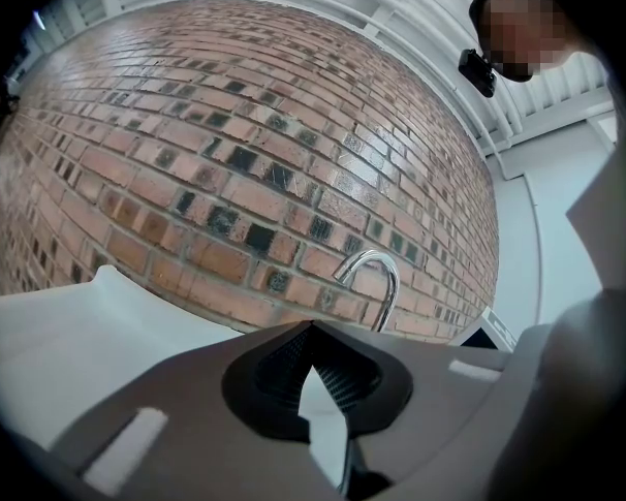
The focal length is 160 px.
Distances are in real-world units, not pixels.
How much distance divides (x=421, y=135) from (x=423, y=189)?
0.895 feet

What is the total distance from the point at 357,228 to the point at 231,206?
0.254m

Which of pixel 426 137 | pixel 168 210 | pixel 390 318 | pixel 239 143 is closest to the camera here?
pixel 168 210

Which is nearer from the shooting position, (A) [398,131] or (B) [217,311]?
(B) [217,311]

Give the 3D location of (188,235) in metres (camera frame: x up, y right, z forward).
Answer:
(0.026, -0.208, 0.217)

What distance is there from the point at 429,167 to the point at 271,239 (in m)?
0.599

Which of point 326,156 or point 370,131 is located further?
point 370,131

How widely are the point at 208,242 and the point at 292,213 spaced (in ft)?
0.516

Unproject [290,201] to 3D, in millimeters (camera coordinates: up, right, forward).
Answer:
(91, -41, 281)

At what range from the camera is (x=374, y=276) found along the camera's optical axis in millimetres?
342

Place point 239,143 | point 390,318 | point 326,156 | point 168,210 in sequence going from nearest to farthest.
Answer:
point 168,210 < point 239,143 < point 326,156 < point 390,318

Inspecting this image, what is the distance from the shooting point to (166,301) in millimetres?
198

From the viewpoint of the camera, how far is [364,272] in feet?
1.088

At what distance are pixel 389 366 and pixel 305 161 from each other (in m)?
0.337

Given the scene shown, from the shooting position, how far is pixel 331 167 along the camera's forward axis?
1.028ft

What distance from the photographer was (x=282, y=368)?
0.072m

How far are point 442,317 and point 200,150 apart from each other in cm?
84.4

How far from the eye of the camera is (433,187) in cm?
45.0

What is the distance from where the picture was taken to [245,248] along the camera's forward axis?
9.88 inches

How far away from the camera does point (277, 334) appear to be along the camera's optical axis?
0.087 m

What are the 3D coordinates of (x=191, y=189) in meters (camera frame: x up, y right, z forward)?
(0.107, -0.212, 0.219)

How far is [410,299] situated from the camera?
0.385 meters

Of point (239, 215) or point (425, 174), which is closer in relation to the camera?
point (239, 215)
